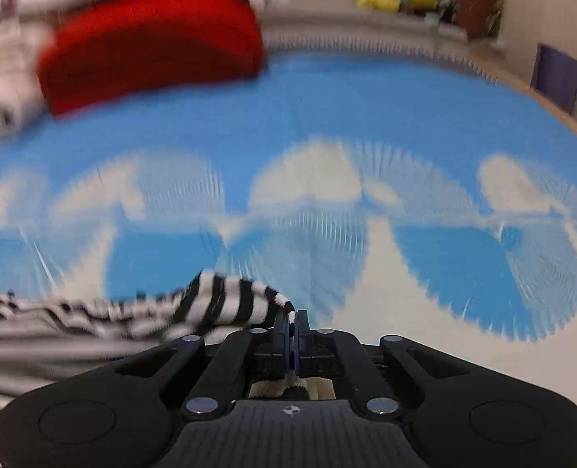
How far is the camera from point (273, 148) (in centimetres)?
42.2

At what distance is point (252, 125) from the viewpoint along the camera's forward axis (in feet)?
1.580

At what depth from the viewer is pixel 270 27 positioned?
93.0 cm

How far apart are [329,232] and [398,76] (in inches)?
24.19

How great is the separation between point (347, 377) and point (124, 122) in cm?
65.8

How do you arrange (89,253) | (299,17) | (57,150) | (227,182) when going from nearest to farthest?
(89,253) < (227,182) < (57,150) < (299,17)

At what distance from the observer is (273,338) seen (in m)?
0.102

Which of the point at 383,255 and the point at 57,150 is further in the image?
the point at 57,150

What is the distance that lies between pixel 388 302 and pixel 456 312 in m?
0.063

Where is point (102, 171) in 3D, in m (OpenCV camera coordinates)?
(-0.299, -0.104, 0.421)

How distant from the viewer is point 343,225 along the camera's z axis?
0.305 meters

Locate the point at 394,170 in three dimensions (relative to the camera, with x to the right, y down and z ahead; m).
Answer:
(0.137, -0.083, 0.376)

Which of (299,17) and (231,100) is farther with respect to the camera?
(299,17)

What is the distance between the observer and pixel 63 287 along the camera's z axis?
266 millimetres

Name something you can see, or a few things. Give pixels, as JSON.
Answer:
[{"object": "purple box", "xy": [556, 75]}, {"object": "striped garment", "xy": [104, 318]}]

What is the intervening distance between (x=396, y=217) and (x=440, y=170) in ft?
0.437

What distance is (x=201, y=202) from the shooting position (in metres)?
0.344

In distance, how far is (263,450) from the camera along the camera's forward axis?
0.142 ft
